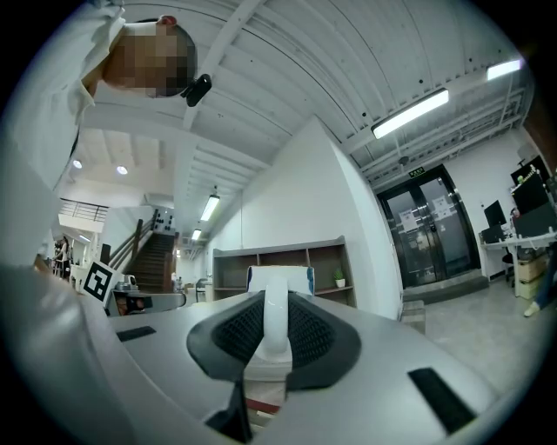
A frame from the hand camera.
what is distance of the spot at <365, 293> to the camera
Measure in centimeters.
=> 72.9 cm
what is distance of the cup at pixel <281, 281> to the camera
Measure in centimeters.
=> 10.9 cm
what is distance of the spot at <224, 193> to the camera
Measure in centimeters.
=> 273.9 cm
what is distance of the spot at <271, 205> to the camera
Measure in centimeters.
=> 174.7 cm
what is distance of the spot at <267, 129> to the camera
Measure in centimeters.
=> 155.6 cm
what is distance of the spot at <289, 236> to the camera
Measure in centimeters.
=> 139.6 cm
